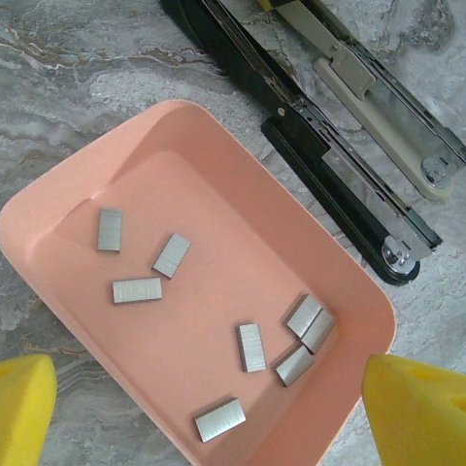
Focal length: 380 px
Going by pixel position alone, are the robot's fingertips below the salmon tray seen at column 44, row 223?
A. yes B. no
A.
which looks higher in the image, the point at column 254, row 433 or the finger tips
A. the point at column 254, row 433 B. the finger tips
B.
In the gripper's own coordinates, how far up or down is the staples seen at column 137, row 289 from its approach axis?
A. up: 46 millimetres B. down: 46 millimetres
B.
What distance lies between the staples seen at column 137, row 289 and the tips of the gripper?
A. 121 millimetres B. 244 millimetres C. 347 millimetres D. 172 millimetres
A.
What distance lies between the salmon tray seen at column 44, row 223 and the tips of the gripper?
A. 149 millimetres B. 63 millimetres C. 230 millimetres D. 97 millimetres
A.
